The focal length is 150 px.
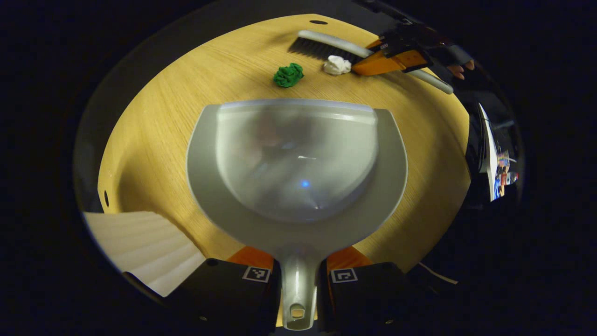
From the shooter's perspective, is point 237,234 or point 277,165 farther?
point 277,165

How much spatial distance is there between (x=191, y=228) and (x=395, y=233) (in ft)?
0.997

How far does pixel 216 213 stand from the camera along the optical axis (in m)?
0.110

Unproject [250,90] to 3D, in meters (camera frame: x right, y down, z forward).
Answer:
(-0.067, -0.129, 0.177)

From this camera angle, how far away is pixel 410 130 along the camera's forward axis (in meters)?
0.179

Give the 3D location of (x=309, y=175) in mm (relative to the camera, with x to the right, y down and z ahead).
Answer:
(12, 5, 151)

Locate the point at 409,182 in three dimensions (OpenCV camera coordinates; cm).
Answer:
(16.7, 2.0, 17.7)

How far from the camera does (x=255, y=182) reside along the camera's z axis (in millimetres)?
149

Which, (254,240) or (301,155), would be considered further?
(301,155)

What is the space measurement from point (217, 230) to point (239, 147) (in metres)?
0.128

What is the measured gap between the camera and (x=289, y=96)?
17.6 centimetres

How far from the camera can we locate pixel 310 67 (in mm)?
180

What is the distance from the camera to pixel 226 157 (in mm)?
149

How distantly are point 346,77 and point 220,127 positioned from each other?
199 mm

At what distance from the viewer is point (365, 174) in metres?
0.149

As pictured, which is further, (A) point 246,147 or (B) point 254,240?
(A) point 246,147

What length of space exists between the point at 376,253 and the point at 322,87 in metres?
0.288

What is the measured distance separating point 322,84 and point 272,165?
15.0cm

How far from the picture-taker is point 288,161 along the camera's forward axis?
0.499 ft

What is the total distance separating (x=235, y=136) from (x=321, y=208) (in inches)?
4.99

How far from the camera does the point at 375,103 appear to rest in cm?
17.8
